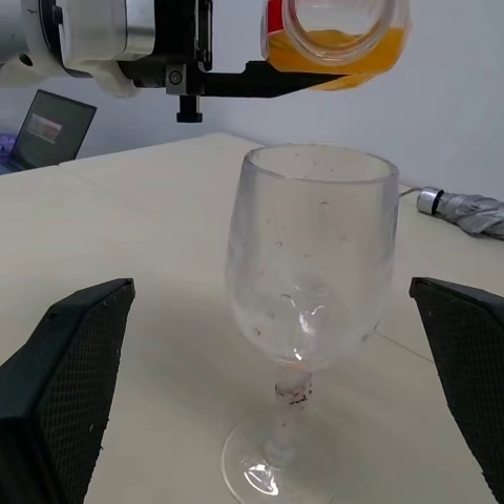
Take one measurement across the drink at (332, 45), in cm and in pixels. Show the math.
Real span ≈ 5.6 cm
Endpoints: (261, 45), (404, 45)
Span in pixels = 404 − 261 = 143 px
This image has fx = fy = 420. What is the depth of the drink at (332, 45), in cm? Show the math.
Depth = focal length × real span ÷ span in pixels = 420 × 5.6 ÷ 143 = 16.4 cm
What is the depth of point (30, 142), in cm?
99.3
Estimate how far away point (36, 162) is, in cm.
95.6
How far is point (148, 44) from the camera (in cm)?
14.6
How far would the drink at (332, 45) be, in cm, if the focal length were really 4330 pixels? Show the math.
Depth = focal length × real span ÷ span in pixels = 4330 × 5.6 ÷ 143 = 169.6 cm
